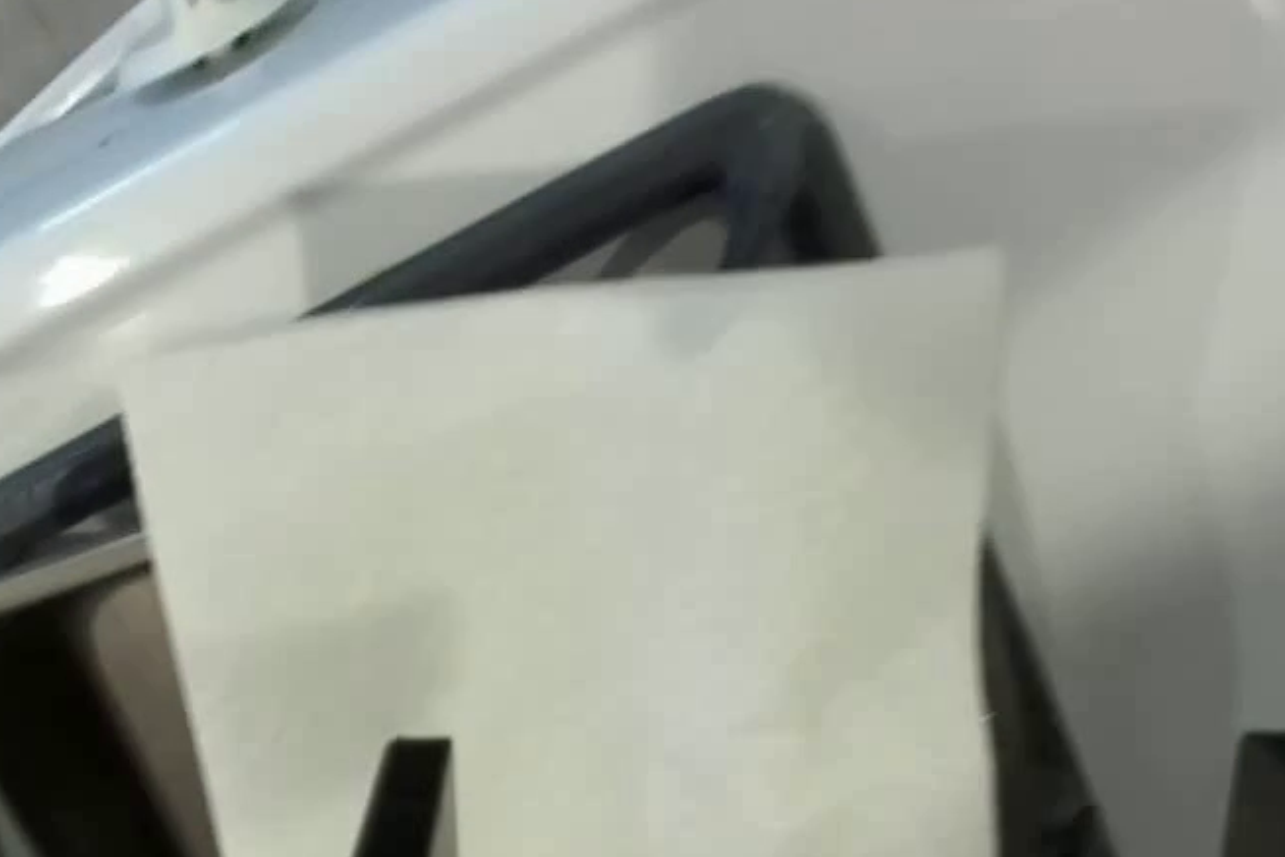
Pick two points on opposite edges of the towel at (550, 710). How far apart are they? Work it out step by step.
Physical span ≈ 18.1 cm
Endpoints: (197, 741), (1002, 671)
Apparent span = sqrt((1002 - 197)^2 + (741 - 671)^2) = 808 px
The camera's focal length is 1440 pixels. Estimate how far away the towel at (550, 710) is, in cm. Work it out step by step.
Distance from the camera = focal length * physical span / apparent span = 1440 * 18.1 / 808 = 32.3 cm
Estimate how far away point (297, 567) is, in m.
0.31
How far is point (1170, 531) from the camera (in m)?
0.41
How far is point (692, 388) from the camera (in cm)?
29.8
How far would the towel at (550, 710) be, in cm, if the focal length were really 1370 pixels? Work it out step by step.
Distance from the camera = focal length * physical span / apparent span = 1370 * 18.1 / 808 = 30.7 cm
